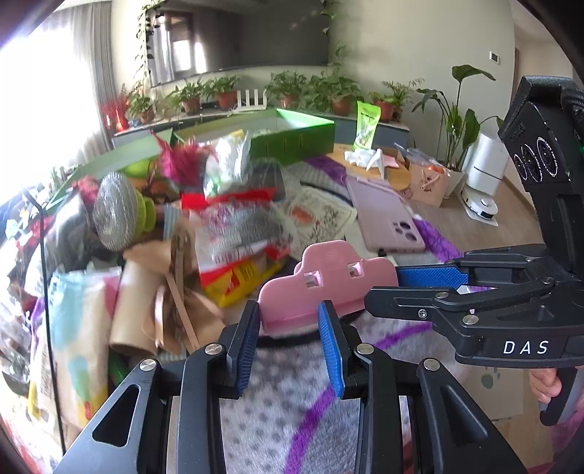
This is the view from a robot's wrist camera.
Prompt: Could you check which is nearer to the camera, the pink plastic clip located at (329, 270) or the spot at pixel (238, 68)?
Response: pink plastic clip located at (329, 270)

Prompt: Find the depth of the steel scrubber located at (115, 212). (Unit: inches) A rough figure will do. Digits only.
Response: 6

Prompt: Work out how far the spot at pixel (365, 331) is from the camera's viewpoint. (Unit: inches) A rough figure will do. Digits only.
Response: 7

Prompt: I want the one farther from the camera, the spot at pixel (186, 189) or the spot at pixel (131, 201).
Response: spot at pixel (186, 189)

